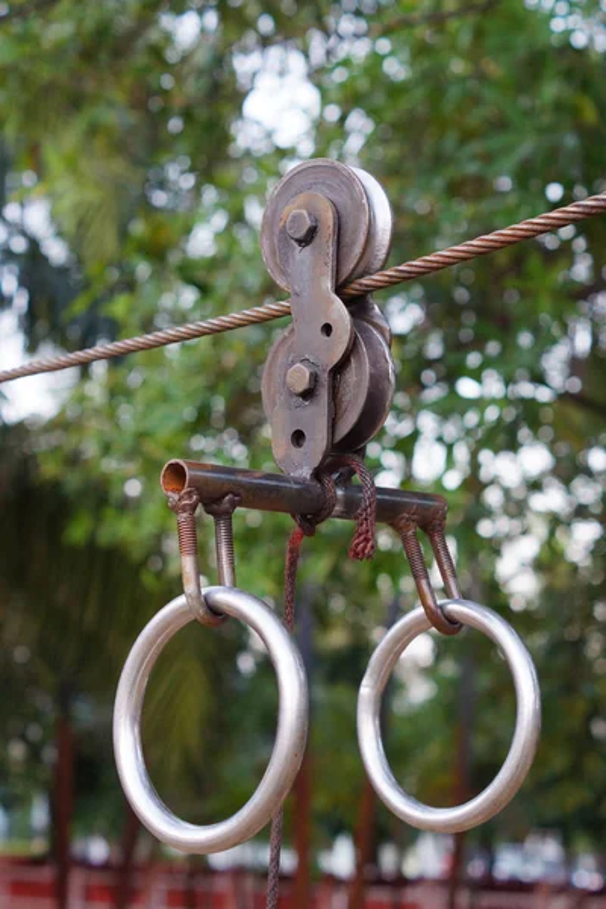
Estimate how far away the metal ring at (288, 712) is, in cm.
161.3
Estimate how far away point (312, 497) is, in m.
1.717
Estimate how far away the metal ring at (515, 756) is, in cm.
173.4
